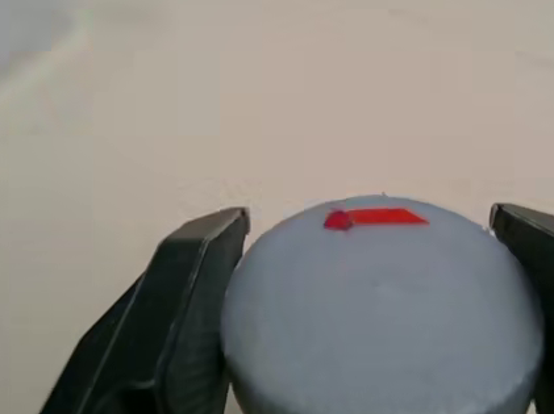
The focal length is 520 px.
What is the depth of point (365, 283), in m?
0.073
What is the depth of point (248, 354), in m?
0.069
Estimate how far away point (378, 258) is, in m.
0.077
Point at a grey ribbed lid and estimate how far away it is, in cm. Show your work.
Pixel: (382, 343)
Opposite edges: (224, 313), (538, 361)
Apparent size = √((538 − 224)² + (361 − 313)²) = 318 px
Real size ≈ 4.4 cm
Depth = focal length × real size ÷ apparent size = 520 × 4.4 ÷ 318 = 7.2 cm
